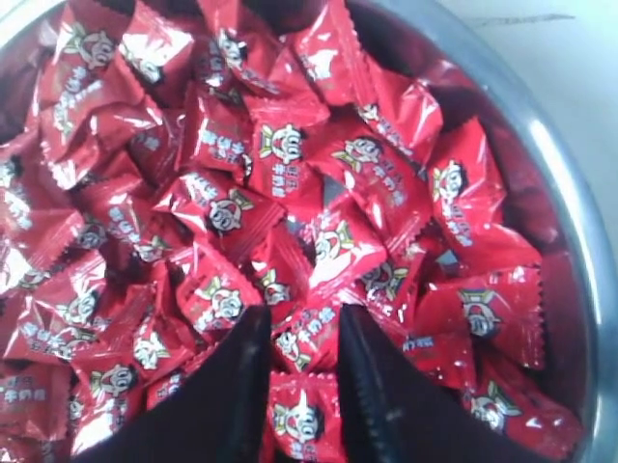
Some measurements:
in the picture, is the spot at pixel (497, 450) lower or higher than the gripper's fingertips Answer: In the picture, the spot at pixel (497, 450) appears lower than the gripper's fingertips.
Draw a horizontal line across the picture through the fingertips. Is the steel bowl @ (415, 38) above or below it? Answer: The steel bowl @ (415, 38) appears above the fingertips in the picture.
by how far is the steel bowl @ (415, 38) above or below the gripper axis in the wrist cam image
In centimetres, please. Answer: 7 cm up.
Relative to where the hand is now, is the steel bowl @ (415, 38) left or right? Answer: Should be right.
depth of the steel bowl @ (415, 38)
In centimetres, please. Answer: About 13 cm.
